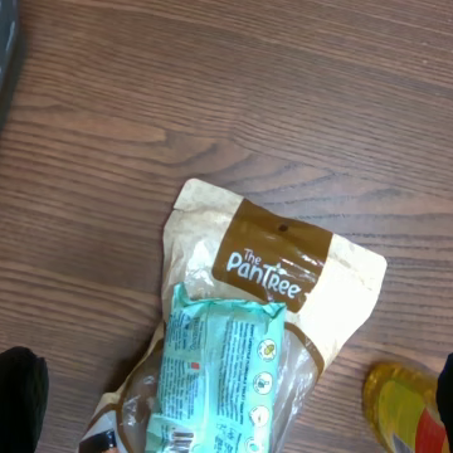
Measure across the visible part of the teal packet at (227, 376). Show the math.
True span ≈ 7.1 cm
Opposite edges: (161, 367), (277, 384)
Span in pixels = √((277 - 161)² + (384 - 367)²) = 117 px
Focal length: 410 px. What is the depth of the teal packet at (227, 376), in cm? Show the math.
Depth = focal length × true span / span in pixels = 410 × 7.1 / 117 = 24.9 cm
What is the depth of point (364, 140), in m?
0.319
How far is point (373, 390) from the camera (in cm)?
29.2
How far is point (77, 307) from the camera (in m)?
0.296
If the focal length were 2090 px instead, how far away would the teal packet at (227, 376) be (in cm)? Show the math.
Depth = focal length × true span / span in pixels = 2090 × 7.1 / 117 = 126.8 cm
